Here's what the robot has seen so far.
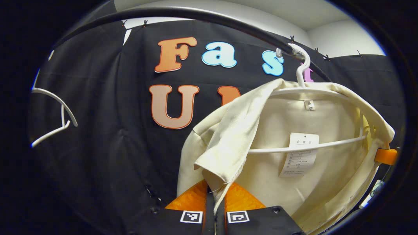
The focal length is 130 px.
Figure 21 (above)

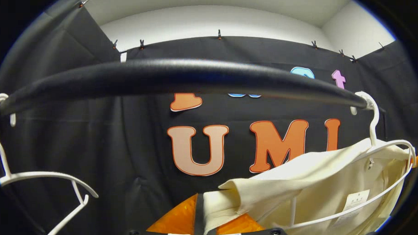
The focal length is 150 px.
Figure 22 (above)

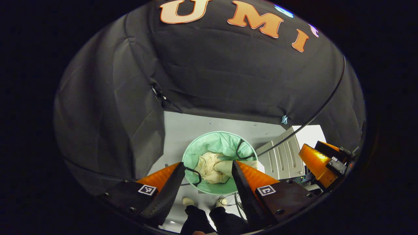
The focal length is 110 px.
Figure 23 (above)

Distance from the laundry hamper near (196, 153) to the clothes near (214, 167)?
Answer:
19.7 cm
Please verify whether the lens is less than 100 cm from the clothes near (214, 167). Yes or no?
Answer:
yes
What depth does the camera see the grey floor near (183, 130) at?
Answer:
101.9 cm
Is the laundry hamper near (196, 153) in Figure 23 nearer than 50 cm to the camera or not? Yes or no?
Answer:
no
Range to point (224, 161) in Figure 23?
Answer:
67.5 cm
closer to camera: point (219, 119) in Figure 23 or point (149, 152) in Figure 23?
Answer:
point (149, 152) in Figure 23
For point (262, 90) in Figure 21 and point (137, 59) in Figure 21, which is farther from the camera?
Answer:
point (137, 59) in Figure 21
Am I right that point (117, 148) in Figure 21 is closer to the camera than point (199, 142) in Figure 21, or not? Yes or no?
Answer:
no
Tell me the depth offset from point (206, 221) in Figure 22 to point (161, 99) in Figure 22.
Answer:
73.5 cm
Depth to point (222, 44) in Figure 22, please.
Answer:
87.3 cm
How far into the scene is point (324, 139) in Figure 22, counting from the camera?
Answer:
62.4 cm
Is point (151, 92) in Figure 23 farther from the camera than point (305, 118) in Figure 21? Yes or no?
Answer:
yes
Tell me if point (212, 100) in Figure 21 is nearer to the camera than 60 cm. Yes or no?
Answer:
no
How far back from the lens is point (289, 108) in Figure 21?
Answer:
15.3 cm
